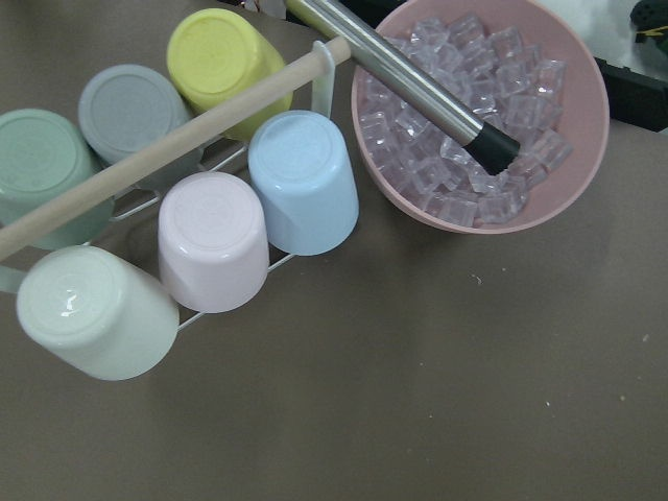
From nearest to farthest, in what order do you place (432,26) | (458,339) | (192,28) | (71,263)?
(71,263), (192,28), (432,26), (458,339)

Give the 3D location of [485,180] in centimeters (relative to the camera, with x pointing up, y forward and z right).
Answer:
(6.1, 40.5, 12.6)

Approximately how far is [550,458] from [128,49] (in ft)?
1.73

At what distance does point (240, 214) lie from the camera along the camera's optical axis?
0.900 feet

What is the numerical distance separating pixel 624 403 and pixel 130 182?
0.44 meters

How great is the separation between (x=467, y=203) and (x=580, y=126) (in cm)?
11.3

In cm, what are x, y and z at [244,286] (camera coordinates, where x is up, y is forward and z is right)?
(-2.1, 30.8, -5.7)

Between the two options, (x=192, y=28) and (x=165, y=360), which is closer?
(x=192, y=28)

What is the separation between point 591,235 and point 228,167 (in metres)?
0.34

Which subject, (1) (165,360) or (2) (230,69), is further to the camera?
(1) (165,360)

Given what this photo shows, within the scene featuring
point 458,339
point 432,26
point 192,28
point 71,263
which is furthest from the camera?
point 458,339

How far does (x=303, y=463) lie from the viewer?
1.325ft

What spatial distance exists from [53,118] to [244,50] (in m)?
0.12

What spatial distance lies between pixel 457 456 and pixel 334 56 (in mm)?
335

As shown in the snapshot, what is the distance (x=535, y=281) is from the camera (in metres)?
0.45

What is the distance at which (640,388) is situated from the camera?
1.437 ft

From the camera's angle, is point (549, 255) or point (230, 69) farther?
point (549, 255)

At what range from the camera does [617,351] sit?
0.44 meters

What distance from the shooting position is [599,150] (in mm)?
366

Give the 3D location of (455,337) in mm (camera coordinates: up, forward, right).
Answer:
(-75, 431, 107)

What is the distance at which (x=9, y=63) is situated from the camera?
0.44 metres

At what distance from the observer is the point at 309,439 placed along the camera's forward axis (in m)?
0.41

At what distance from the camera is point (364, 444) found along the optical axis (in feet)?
1.35
